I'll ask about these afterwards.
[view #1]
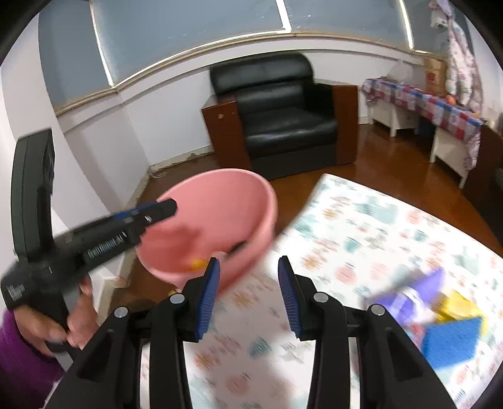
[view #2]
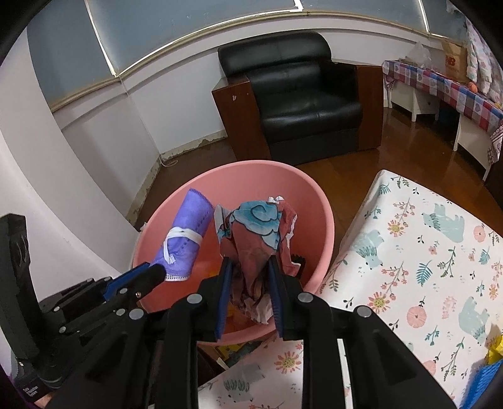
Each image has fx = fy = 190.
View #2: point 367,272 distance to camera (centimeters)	14.7
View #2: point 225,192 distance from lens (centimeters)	28.1
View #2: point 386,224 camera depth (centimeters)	16.8
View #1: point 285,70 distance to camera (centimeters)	114.4
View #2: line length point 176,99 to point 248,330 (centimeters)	170.4
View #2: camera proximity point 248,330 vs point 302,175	point 248,330
